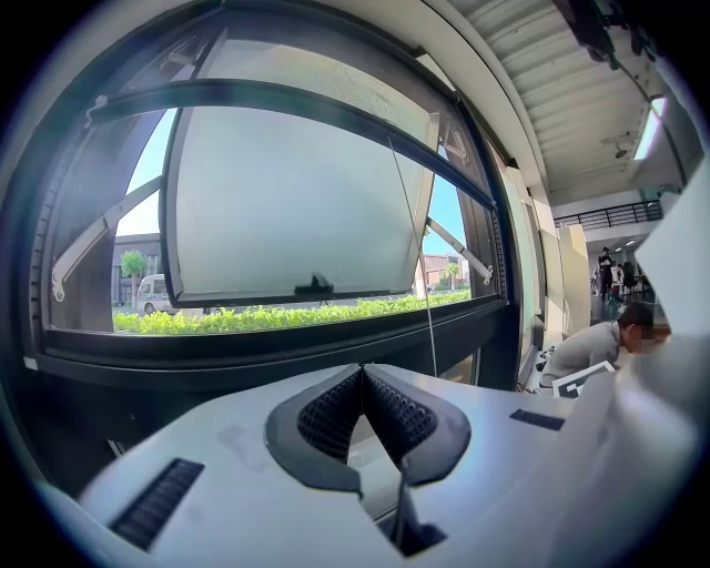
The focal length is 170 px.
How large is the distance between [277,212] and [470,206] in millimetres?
583

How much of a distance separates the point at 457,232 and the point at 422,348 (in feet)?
1.614

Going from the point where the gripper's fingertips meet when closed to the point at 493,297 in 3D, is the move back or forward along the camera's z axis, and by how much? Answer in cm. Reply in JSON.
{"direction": "forward", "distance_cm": 23.6}

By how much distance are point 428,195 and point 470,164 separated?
0.610 ft

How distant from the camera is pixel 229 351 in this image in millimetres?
96

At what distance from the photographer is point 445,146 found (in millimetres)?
489

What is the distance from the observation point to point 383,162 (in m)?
0.488

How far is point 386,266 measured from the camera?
0.625 metres

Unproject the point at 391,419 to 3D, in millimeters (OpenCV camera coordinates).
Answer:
(18, 74, 75)

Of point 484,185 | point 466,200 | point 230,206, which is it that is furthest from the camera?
point 466,200

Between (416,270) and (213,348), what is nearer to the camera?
(213,348)

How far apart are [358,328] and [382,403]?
75 millimetres

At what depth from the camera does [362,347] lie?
0.450ft

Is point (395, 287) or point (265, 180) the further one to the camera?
point (395, 287)

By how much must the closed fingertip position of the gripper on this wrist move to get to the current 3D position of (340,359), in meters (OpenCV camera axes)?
(-0.023, 0.008, 0.017)

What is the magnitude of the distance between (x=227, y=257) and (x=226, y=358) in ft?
1.253

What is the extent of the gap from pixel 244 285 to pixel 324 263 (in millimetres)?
237

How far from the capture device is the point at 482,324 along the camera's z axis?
290 mm

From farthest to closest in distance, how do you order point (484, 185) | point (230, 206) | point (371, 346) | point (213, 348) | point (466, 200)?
point (466, 200) → point (484, 185) → point (230, 206) → point (371, 346) → point (213, 348)

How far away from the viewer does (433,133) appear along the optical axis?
0.493m

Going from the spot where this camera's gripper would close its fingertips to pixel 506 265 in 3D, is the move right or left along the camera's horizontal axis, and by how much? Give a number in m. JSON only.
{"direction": "right", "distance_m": 0.400}

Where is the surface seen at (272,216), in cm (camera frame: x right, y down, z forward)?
(-22.4, -17.3, 39.3)

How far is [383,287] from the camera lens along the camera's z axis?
2.101ft

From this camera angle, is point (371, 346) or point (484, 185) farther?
point (484, 185)

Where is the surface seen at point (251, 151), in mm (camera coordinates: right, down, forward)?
(-265, -327, 309)

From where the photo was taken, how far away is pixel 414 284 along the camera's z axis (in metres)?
0.668

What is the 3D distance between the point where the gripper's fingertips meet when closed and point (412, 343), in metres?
0.078
